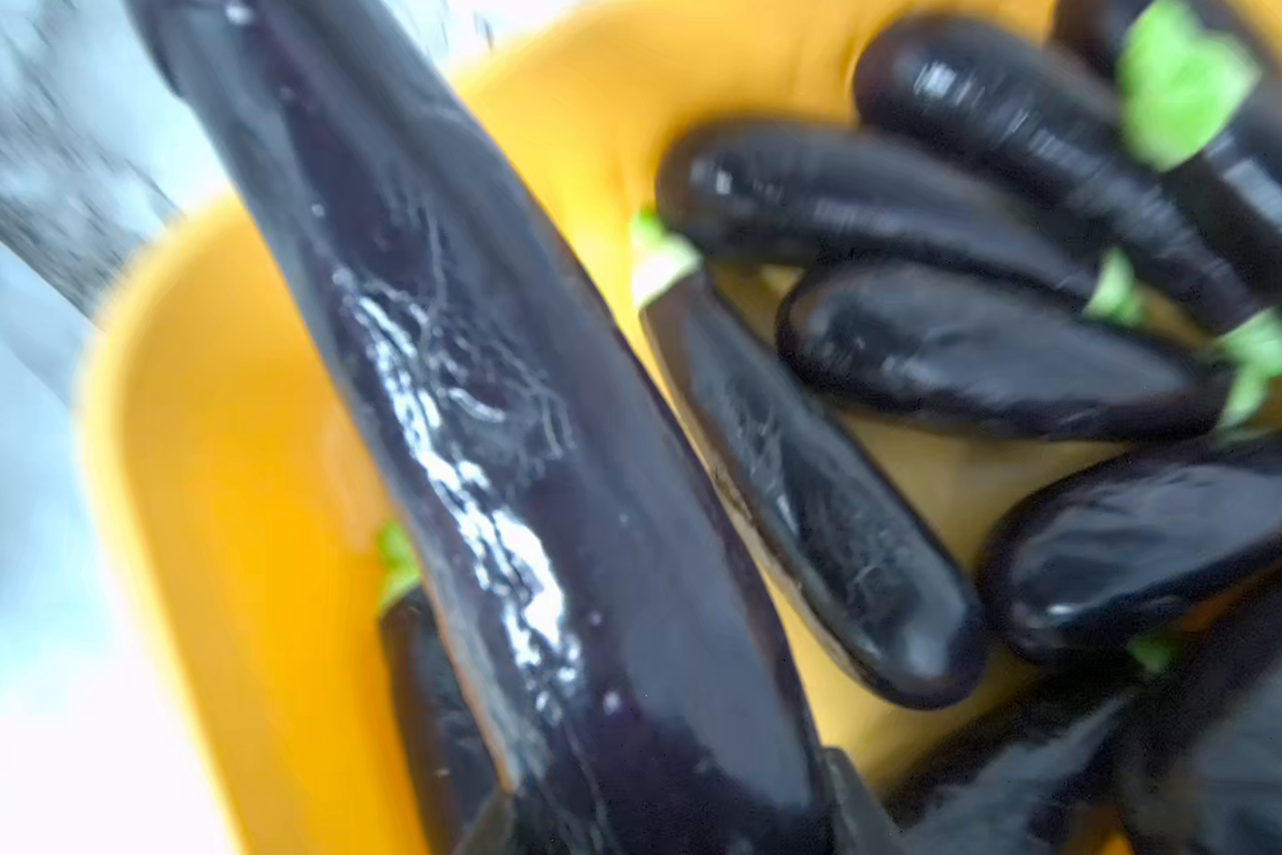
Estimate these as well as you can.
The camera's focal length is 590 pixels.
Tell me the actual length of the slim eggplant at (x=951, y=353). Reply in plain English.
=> I'd guess 13.5 cm.
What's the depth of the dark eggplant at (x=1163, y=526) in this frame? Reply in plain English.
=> Estimated at 15.1 cm.
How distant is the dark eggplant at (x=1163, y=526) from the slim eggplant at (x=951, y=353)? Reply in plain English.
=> 6.6 cm or so.
